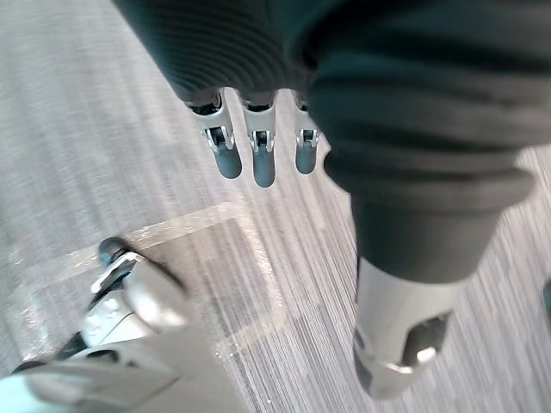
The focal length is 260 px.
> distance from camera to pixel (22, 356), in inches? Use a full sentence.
In camera coordinates, pixel (22, 356) has a depth of 17.1 in.
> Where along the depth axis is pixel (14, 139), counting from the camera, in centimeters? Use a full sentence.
The camera sees pixel (14, 139) at a depth of 45.9 cm.
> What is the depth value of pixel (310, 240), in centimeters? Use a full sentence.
Pixel (310, 240) appears at a camera distance of 65.6 cm.
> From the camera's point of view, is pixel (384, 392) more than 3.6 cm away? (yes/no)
yes
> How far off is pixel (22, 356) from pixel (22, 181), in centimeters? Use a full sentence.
Pixel (22, 181) and pixel (22, 356) are 30.3 cm apart.
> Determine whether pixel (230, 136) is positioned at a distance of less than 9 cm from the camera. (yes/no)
no
